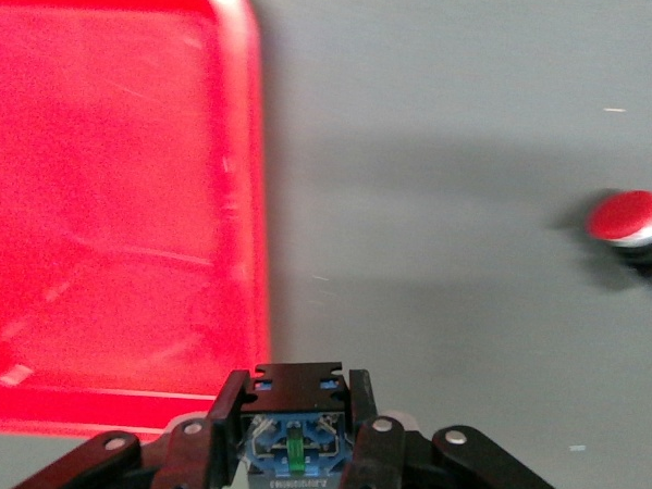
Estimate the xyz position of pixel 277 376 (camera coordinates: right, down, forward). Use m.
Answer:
(-0.017, 0.047, 0.149)

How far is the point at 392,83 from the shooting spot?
0.245 meters

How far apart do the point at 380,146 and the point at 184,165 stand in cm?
12.4

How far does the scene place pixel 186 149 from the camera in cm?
26.4

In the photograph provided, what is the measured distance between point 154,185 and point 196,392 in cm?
18.1

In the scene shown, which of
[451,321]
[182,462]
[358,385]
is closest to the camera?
[182,462]

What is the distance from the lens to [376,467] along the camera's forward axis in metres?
0.091

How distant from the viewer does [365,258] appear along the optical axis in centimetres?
29.4

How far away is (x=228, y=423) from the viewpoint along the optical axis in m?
0.126

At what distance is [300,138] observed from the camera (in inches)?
10.22

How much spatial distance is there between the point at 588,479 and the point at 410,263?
288mm

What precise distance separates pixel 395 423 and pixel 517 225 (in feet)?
0.671

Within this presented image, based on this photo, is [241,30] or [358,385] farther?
[241,30]

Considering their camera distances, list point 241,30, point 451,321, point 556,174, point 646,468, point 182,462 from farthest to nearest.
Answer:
point 646,468 > point 451,321 > point 556,174 > point 241,30 > point 182,462

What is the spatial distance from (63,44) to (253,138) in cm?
12.0

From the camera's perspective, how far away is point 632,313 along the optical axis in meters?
0.305

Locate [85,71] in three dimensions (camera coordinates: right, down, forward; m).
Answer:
(-0.141, -0.101, 0.247)

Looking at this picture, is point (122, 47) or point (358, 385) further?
point (122, 47)

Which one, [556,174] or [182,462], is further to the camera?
[556,174]

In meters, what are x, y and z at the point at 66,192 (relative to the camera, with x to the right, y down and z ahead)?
(-0.172, -0.034, 0.279)

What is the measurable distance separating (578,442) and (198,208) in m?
0.373

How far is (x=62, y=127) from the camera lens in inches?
10.29

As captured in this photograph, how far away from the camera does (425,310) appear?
0.310m
